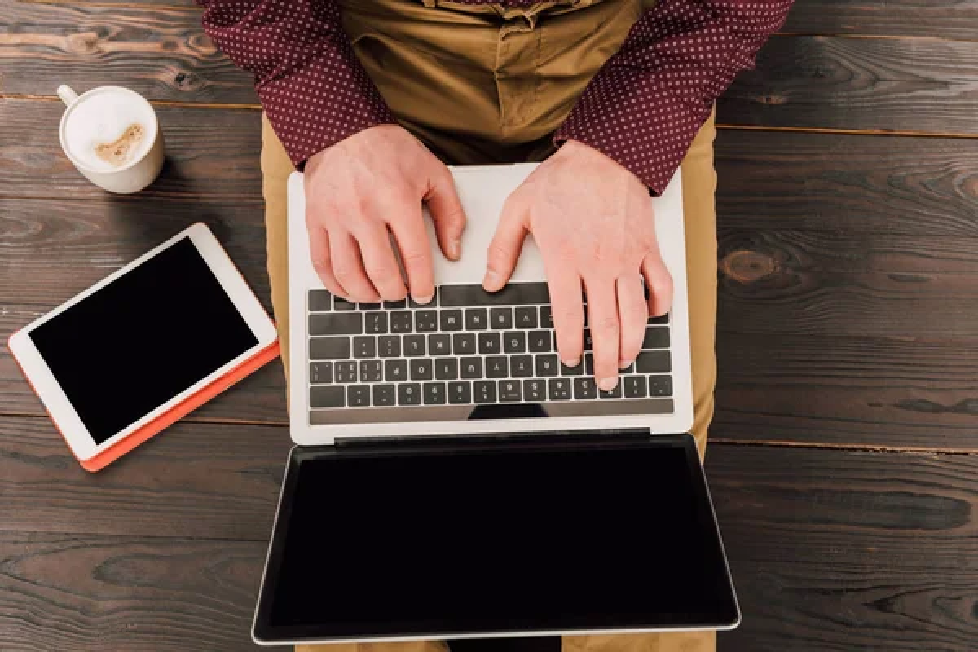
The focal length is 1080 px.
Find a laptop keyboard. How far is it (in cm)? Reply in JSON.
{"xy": [463, 354], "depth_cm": 78.3}
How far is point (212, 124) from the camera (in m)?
1.102
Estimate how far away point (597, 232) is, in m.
0.767
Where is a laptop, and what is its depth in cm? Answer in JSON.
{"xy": [484, 462], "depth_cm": 77.6}
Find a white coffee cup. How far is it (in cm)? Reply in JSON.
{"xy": [111, 137], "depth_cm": 102.5}
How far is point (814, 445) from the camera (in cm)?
105.8
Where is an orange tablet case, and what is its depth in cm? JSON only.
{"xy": [175, 409], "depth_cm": 102.0}
